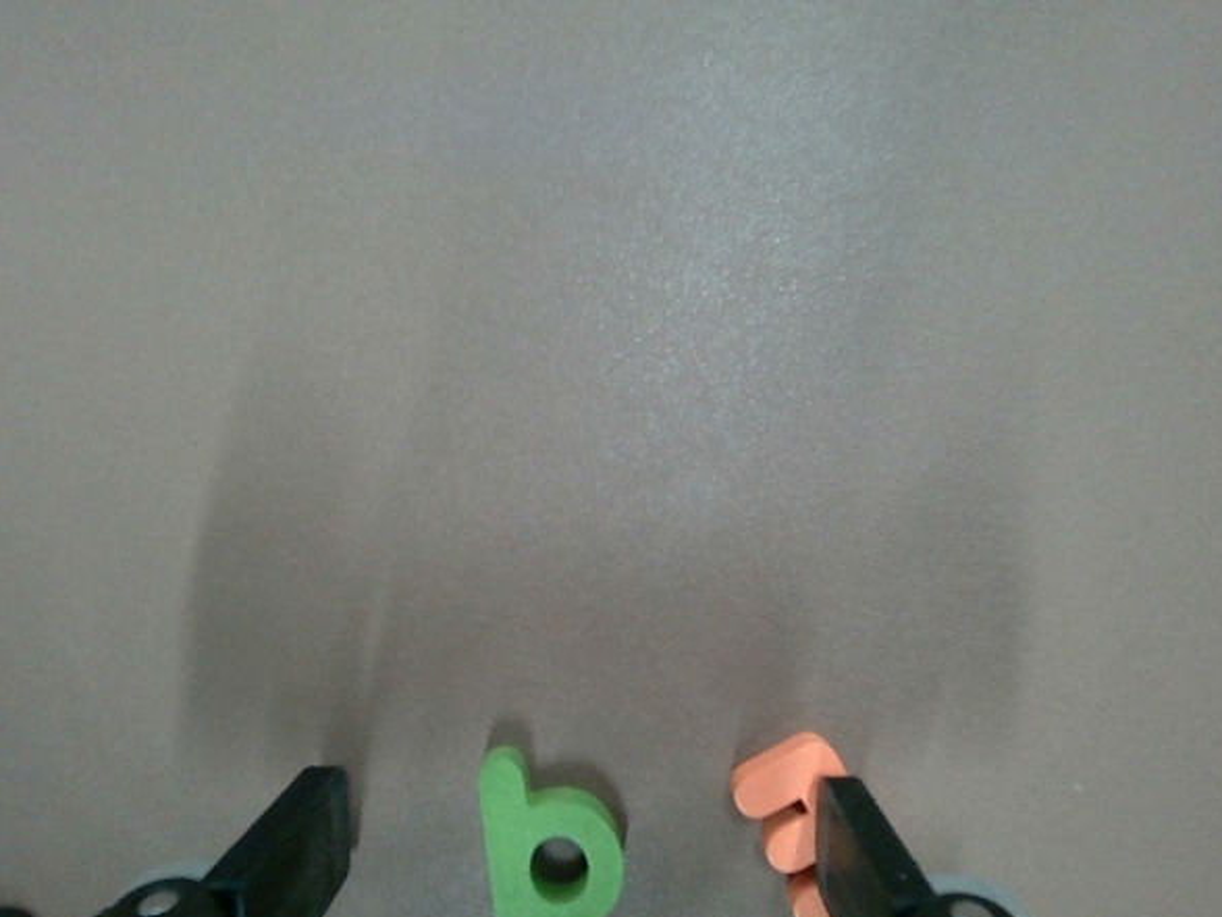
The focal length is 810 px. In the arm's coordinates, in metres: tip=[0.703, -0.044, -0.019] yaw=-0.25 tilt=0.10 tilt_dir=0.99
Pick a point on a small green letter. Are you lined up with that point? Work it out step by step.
Small green letter: at (520, 820)
Going straight down, the gripper lands at: (585, 812)
Offset right in the image ~ -0.011 m
Offset up in the image ~ 0.006 m
Image right, in the arm's axes = (cos(yaw), sin(yaw)) = (cos(-0.25), sin(-0.25)) = (0.969, -0.247)
Image up, in the arm's axes = (-sin(yaw), cos(yaw)) = (0.247, 0.969)
Move = offset right * image right + offset up * image up = -0.011 * (0.969, -0.247) + 0.006 * (0.247, 0.969) = (-0.009, 0.009) m
New position = tip + move = (0.703, -0.044) + (-0.009, 0.009) = (0.694, -0.035) m
Length of the move = sqrt((-0.009)**2 + 0.009**2) = 0.013 m
Lined up (within 0.02 m)? 0.013 < 0.02, so yes
